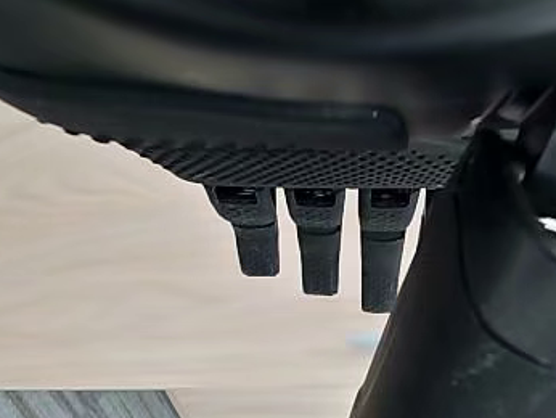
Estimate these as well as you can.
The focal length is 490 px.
What is the direct line distance between point (x=389, y=346) and point (x=264, y=261) (centimeters)? No need to be exact.
9
As seen in the photo, which lies farther from the camera: point (x=511, y=116) or point (x=389, y=346)?
point (x=389, y=346)
What is the distance between point (x=285, y=53) and point (x=511, y=116), measured point to point (centimeters)? No need to be exact.
3
Which of point (x=264, y=261) and point (x=261, y=204) is at the front, depth-wise?
point (x=261, y=204)
From the viewpoint of this shot, is point (x=7, y=393) under 110 cm away? Write 1 for yes and 0 for no.
1
depth from camera for point (x=285, y=53)
I need it in centimeters. No need to be exact.
5
Measure how far point (x=519, y=320) and point (x=7, y=393) are from each other. I need it in centimeters. No need to be exact.
82
